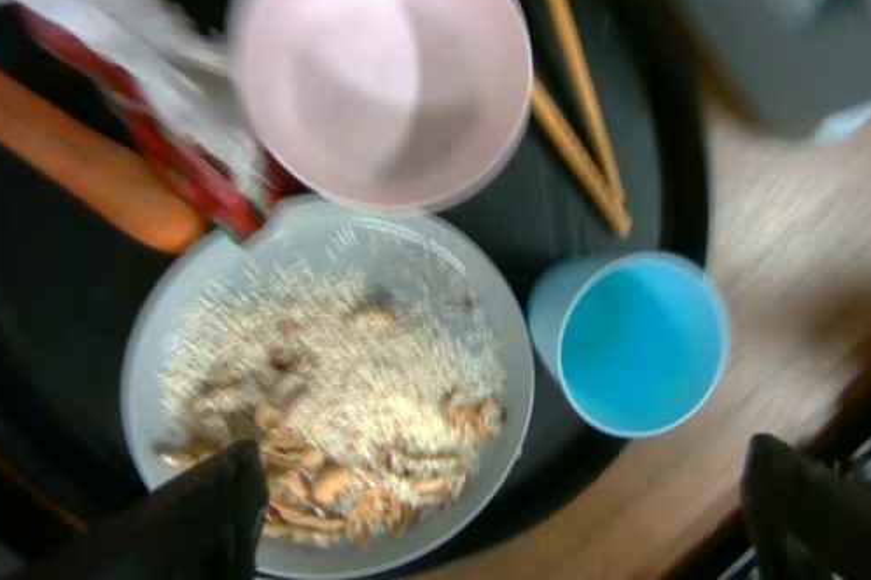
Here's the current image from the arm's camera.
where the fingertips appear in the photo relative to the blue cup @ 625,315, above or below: below
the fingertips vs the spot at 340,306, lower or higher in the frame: lower
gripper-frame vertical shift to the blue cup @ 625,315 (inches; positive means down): 3.3
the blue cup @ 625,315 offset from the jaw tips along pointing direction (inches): 7.5
